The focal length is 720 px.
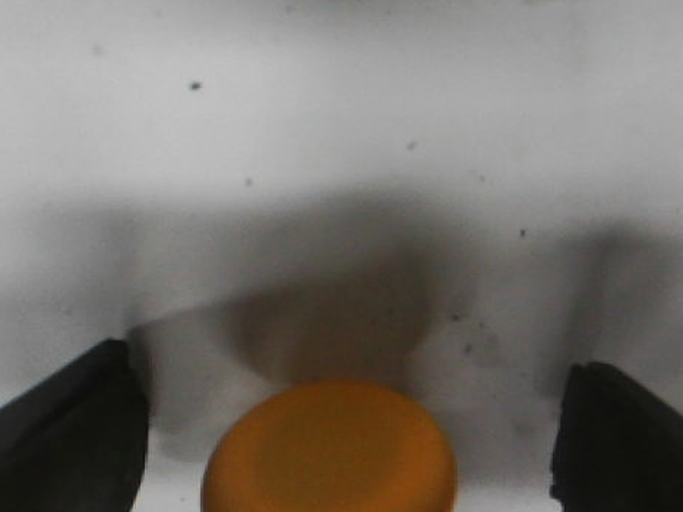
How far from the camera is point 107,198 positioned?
0.112 metres

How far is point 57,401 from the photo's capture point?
0.310ft

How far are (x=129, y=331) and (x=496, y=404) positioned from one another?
0.214 ft

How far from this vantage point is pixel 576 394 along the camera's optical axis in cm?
10.7

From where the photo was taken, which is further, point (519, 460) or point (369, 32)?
point (519, 460)

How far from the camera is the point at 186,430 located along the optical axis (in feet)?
0.425

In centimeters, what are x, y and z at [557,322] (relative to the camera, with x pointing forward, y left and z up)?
(12.3, -3.7, -1.1)

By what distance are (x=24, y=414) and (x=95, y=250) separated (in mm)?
32

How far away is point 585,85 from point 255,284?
0.060 m

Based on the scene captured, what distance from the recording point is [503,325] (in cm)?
12.3

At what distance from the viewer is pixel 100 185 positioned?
112mm

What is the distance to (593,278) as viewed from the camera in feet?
0.392

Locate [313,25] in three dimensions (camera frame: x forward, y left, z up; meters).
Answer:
(0.103, 0.004, 0.033)

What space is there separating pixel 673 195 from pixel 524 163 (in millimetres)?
25

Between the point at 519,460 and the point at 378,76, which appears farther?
the point at 519,460

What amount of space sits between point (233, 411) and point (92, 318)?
2.9 centimetres

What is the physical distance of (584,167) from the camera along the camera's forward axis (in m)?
0.112

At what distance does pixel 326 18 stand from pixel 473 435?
3.05 inches

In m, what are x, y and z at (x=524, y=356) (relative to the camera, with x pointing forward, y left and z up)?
(0.125, -0.032, -0.018)

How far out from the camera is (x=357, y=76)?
10.6 cm

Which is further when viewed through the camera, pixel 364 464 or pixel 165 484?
pixel 165 484
